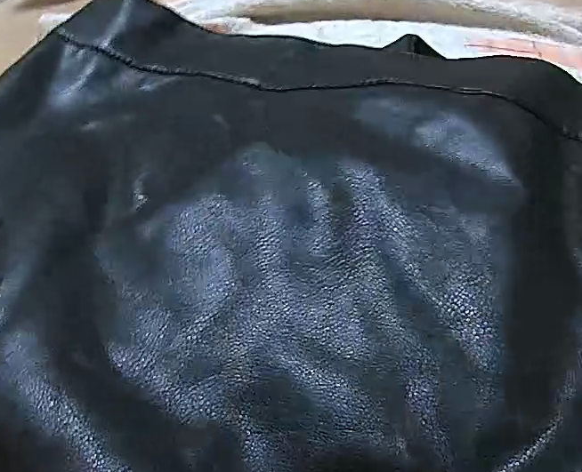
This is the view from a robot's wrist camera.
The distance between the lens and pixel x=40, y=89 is 0.239 m.
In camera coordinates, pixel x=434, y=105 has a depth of 0.190 m.
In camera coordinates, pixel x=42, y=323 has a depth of 0.147 m.
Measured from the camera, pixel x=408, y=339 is 0.126 m away.
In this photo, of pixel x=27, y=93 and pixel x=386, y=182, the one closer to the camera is pixel x=386, y=182.
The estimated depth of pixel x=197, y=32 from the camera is 0.267 m.
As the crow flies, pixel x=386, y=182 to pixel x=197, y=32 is 0.156 m.
